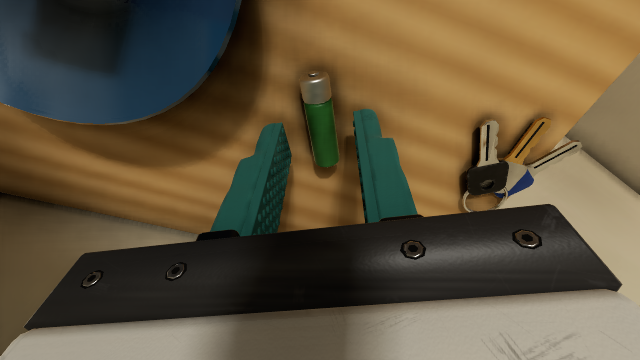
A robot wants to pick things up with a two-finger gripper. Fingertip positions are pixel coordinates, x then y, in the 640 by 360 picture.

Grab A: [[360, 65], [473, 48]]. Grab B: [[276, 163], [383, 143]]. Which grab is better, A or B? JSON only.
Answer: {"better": "B", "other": "misses"}

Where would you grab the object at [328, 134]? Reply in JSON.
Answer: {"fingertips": [[288, 121], [356, 112]]}

